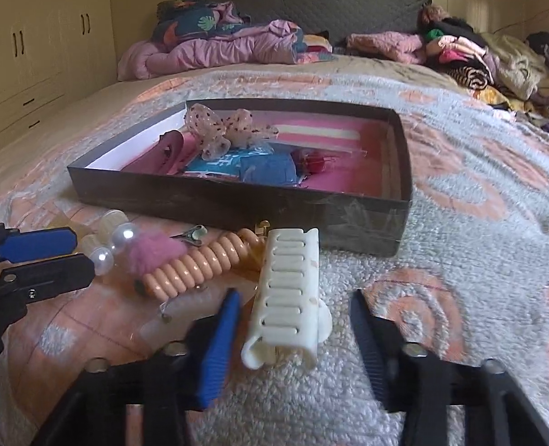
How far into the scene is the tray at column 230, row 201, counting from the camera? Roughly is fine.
About 168 millimeters.

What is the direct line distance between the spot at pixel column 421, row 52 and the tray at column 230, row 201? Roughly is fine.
The distance is about 1737 millimeters.

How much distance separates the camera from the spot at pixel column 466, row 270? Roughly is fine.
Roughly 138 millimeters.

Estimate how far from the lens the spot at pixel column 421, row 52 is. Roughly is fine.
It's 1263 millimeters away.

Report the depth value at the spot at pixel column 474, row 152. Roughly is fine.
The spot at pixel column 474, row 152 sits about 280 millimeters away.

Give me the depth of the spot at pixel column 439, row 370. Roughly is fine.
That's 59 millimeters.

